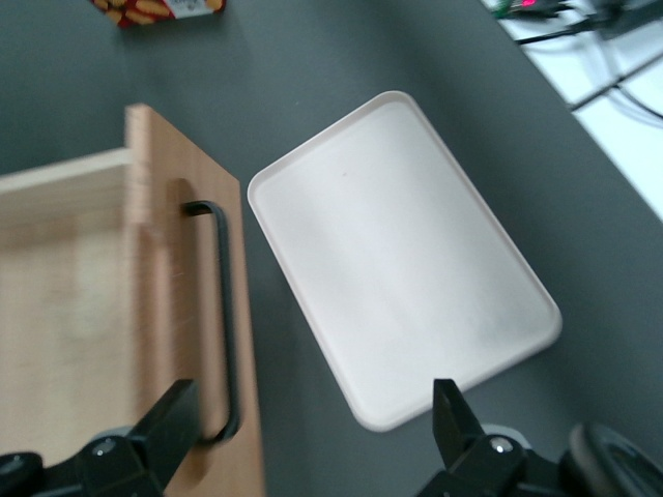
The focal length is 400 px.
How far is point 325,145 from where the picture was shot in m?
0.576

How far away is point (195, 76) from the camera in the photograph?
0.657 meters

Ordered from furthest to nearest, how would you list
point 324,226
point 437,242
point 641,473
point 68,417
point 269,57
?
point 269,57, point 324,226, point 437,242, point 68,417, point 641,473

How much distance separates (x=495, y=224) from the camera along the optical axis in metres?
0.498

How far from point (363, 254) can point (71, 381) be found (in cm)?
34.3

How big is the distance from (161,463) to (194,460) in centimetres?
14.6

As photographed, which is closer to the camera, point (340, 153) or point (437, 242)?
point (437, 242)

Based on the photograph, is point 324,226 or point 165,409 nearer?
point 165,409

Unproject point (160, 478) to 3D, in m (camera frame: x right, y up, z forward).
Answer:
(-0.050, -0.066, 0.113)

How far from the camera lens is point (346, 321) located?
0.517 metres

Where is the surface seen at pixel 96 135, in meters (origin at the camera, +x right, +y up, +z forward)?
(-0.412, 0.197, 0.681)

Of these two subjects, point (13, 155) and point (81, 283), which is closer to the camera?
point (81, 283)

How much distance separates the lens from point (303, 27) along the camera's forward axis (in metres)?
0.628

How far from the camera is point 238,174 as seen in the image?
0.601m

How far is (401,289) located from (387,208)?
0.360ft

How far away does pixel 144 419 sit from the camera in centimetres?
11.4

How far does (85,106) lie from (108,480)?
791 millimetres

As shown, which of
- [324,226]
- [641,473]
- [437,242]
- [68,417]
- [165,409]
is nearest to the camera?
[641,473]

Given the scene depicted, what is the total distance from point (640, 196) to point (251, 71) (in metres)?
0.569

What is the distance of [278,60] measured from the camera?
62.6 cm

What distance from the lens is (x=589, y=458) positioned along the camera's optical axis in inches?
3.44

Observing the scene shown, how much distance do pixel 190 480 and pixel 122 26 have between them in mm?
784

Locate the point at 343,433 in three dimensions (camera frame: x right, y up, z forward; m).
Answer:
(0.009, -0.228, 0.492)
